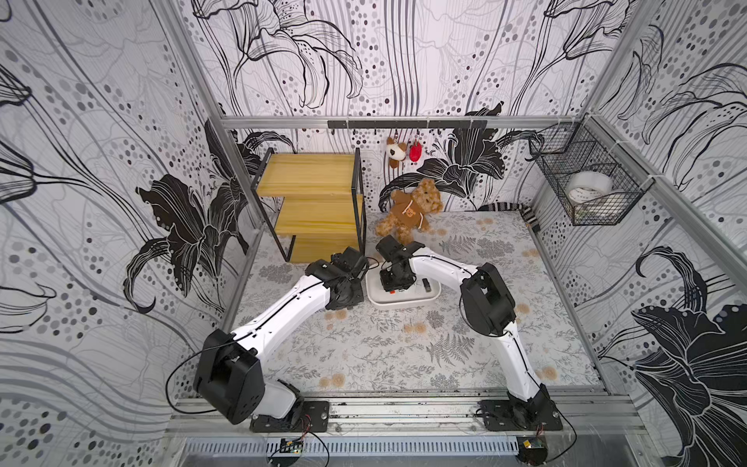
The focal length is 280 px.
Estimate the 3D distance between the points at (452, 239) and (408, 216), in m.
0.20
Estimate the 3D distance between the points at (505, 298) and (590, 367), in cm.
48.0
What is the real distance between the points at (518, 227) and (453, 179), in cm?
34.1
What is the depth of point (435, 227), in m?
1.19
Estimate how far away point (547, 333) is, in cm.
88.4
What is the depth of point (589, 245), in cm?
93.7
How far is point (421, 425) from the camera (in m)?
0.74
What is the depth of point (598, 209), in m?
0.75
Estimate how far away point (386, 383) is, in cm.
81.0
